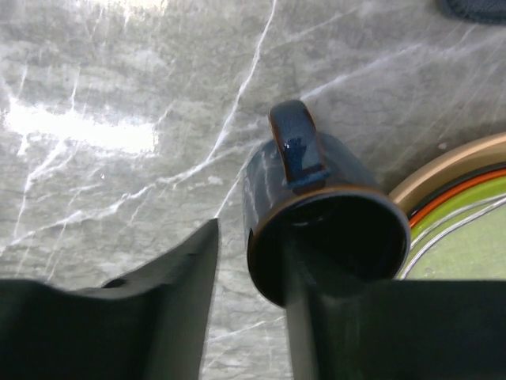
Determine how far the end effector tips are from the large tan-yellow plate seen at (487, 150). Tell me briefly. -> Estimated at 13.6 cm.
